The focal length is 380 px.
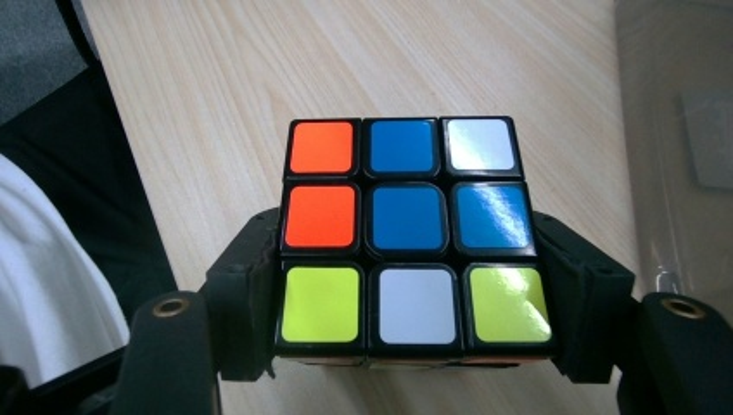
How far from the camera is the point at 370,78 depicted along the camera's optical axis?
0.180m

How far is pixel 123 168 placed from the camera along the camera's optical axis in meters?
0.237

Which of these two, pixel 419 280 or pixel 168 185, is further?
pixel 168 185

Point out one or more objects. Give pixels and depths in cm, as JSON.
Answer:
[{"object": "cube", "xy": [407, 229], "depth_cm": 7.2}]

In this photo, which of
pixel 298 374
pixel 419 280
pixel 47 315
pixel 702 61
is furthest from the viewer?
pixel 702 61

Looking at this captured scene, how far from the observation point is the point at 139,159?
166mm

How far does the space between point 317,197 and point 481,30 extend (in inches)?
6.29

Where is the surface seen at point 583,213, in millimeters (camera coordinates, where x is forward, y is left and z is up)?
(148, -86, -3)

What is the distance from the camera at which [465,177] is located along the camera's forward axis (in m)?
0.077

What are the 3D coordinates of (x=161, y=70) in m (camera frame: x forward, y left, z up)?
(0.187, 0.102, 0.069)

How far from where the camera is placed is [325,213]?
74mm

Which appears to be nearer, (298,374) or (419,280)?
(419,280)

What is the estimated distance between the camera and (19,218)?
0.185 meters

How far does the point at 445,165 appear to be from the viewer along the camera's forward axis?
0.078 meters

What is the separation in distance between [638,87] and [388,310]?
0.580 feet

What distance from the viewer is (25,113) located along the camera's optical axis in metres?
0.255

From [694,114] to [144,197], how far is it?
291 millimetres

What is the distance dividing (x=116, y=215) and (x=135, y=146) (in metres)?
0.077
